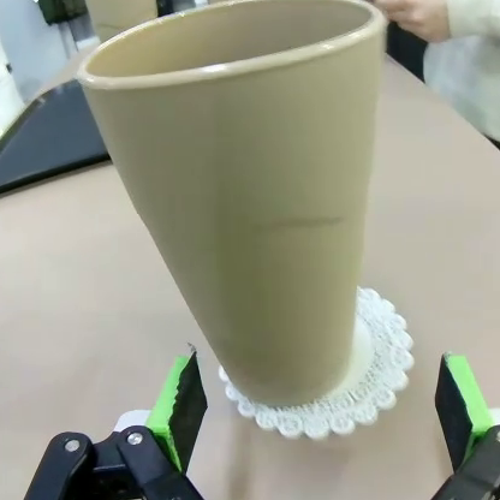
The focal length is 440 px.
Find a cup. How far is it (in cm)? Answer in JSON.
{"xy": [233, 107], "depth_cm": 8.3}
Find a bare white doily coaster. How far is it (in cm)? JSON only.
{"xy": [380, 362], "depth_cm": 20.7}
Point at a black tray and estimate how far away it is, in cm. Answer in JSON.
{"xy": [54, 140], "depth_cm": 45.8}
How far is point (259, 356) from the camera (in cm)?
15.2
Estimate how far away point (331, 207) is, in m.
0.112
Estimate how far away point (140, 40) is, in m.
0.126
